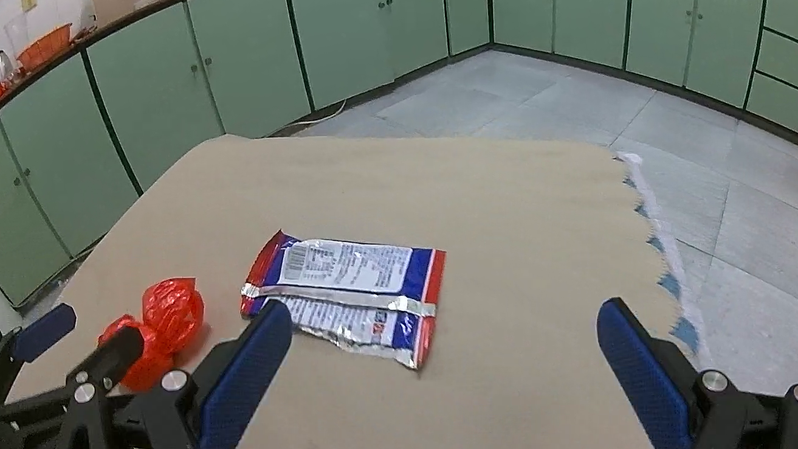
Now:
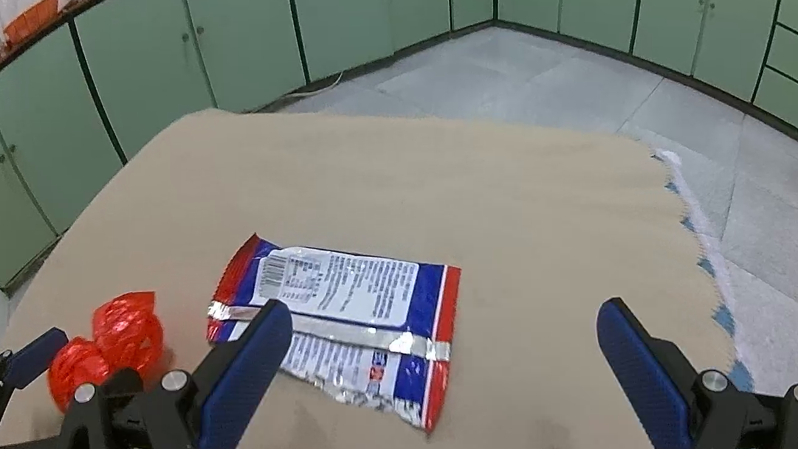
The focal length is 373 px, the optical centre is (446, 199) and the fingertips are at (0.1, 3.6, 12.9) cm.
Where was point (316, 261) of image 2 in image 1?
[330, 250]
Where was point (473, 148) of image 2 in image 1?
[455, 159]
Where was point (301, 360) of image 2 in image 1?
[319, 321]
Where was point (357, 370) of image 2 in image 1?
[363, 326]
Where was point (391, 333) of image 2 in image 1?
[389, 297]
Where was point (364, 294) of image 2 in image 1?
[369, 271]
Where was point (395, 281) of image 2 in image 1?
[393, 261]
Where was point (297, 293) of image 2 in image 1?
[315, 274]
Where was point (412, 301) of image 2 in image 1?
[406, 275]
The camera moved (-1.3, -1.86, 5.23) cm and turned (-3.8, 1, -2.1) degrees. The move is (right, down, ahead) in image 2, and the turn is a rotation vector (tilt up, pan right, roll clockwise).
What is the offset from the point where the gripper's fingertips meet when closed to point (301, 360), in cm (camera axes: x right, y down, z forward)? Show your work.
Match in image 1: (319, 321)
Lens distortion: too large to triangulate
Depth ≈ 15.0 cm
Right of the camera ≈ -6.6 cm
Down from the camera ≈ 7.4 cm
Offset = (right, down, depth) − fingertips = (-6.6, 7.4, 15.0) − (0.1, 3.6, 12.9) = (-6.7, 3.8, 2.1) cm
Between the fingers? no
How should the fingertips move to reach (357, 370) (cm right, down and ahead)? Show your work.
Match in image 1: (363, 326)
Lens distortion: too large to triangulate
Depth ≈ 14.8 cm
Right of the camera ≈ -3.9 cm
Down from the camera ≈ 7.5 cm
Offset = (right, down, depth) − fingertips = (-3.9, 7.5, 14.8) − (0.1, 3.6, 12.9) = (-4.0, 3.9, 1.9) cm
Between the fingers? no
